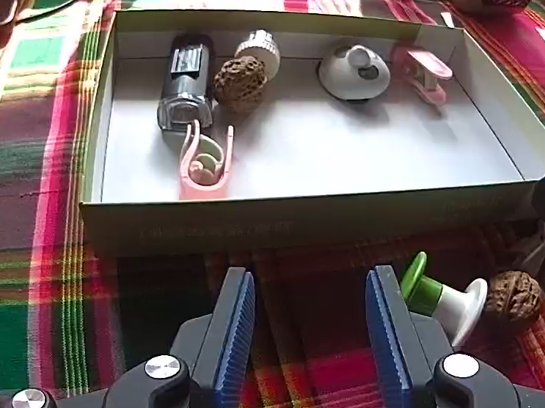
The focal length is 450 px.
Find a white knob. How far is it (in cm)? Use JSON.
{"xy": [354, 71], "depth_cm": 27.0}
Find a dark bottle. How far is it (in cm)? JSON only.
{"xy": [185, 83], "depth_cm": 22.2}
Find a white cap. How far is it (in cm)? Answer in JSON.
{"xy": [259, 47], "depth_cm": 25.0}
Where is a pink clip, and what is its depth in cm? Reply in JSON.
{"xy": [424, 71], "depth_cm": 28.5}
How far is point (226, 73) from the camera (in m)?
0.231
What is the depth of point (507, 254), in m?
0.216
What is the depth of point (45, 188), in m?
0.190
